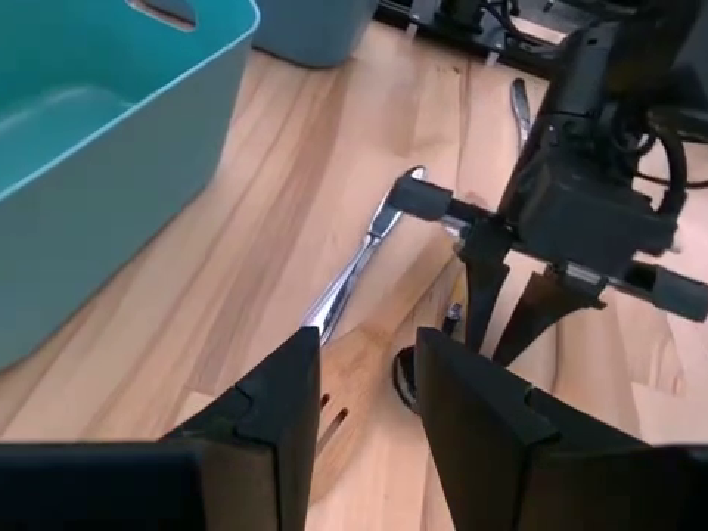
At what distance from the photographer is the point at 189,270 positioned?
0.29 meters

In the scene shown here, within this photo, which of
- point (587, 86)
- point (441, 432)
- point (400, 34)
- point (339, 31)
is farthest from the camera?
point (400, 34)

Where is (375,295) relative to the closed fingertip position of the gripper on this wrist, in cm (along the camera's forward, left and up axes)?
(21.3, -1.0, 0.0)

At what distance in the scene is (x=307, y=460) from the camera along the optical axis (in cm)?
8.7

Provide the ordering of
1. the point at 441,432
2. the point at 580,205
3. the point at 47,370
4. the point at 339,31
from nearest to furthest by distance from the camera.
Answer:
the point at 441,432 → the point at 580,205 → the point at 47,370 → the point at 339,31

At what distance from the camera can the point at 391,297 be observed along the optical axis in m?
0.32

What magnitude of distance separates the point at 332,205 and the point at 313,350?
282mm

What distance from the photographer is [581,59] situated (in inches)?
10.13

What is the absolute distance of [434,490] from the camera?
0.819 feet

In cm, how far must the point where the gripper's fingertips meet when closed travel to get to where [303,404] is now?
3.3

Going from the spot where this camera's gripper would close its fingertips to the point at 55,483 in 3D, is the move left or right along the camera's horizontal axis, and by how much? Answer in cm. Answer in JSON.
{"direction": "left", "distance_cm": 2.6}

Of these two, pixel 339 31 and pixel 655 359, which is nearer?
pixel 655 359

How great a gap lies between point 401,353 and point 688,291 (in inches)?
6.09

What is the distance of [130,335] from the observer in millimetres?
257

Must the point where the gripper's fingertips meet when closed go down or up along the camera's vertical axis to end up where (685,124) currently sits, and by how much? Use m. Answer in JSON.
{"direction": "up", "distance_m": 0.076}

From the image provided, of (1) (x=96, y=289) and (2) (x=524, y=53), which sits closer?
(1) (x=96, y=289)

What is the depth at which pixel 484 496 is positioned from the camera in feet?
0.24

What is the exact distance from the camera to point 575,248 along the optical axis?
21.9cm

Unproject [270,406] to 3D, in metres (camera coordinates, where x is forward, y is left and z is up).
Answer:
(0.069, 0.012, -0.021)

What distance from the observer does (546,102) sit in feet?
0.91

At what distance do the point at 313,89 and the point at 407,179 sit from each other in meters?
0.24

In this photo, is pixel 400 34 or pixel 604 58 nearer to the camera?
pixel 604 58

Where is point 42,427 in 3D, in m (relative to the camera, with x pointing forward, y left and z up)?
(0.216, 0.148, -0.077)

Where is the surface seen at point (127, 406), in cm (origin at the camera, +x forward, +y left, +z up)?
(23.3, 11.4, -7.1)

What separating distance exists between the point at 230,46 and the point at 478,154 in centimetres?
28.6

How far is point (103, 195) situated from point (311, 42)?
0.32 metres

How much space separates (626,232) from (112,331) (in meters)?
0.26
